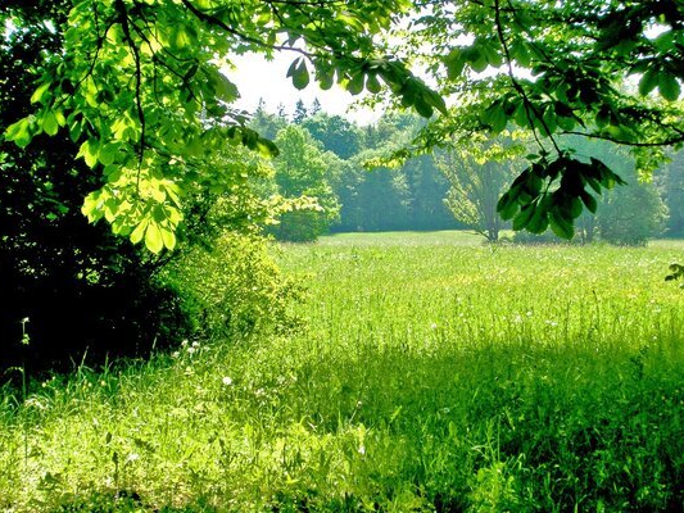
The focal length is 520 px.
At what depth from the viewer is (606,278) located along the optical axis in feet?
50.0

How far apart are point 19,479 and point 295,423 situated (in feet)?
6.20

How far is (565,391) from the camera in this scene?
4721mm

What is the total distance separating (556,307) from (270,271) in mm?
5589

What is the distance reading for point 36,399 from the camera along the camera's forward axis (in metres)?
4.86

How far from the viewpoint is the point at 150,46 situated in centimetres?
294

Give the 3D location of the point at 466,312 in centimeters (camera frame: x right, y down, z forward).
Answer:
(234, 105, 980)

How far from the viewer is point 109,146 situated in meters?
3.33

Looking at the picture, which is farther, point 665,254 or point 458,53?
point 665,254

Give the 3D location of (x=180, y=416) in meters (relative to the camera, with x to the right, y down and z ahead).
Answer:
(-1.36, 1.34, 4.41)

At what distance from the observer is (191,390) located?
5381 millimetres

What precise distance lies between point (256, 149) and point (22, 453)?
9.73 ft

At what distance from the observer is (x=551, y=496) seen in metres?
3.28

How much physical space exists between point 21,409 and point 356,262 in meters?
18.1

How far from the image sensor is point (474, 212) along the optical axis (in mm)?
46681

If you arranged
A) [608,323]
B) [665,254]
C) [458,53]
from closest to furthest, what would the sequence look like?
[458,53] < [608,323] < [665,254]

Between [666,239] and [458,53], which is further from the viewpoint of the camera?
[666,239]

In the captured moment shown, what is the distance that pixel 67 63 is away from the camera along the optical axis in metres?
3.50

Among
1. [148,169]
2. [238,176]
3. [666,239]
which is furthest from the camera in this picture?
[666,239]

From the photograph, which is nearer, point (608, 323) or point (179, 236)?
point (179, 236)

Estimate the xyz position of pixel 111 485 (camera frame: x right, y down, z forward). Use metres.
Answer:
(-1.46, 1.45, 3.32)

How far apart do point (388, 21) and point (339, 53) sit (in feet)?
3.03

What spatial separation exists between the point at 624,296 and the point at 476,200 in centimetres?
3729
